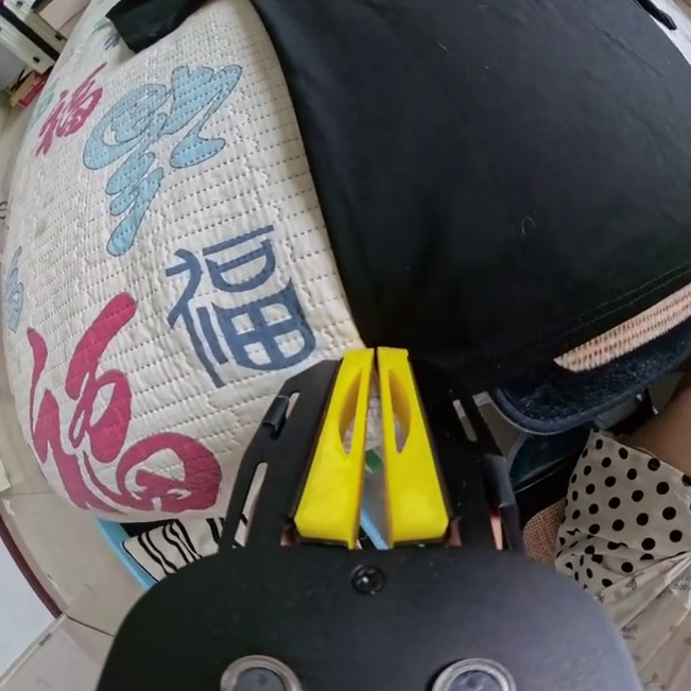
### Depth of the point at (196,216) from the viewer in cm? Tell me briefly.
Somewhere near 18 centimeters.

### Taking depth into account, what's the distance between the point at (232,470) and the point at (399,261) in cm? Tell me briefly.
I'd say 18 centimeters.

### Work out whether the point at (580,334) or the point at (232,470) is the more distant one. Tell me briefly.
The farther one is the point at (232,470).

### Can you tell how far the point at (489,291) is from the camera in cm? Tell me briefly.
Roughly 16 centimeters from the viewpoint.

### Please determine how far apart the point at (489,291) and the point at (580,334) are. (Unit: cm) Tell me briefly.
I'd say 7 centimeters.

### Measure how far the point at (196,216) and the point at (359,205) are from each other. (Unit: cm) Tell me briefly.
Looks like 11 centimeters.

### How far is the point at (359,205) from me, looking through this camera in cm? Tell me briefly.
About 16 centimeters from the camera.

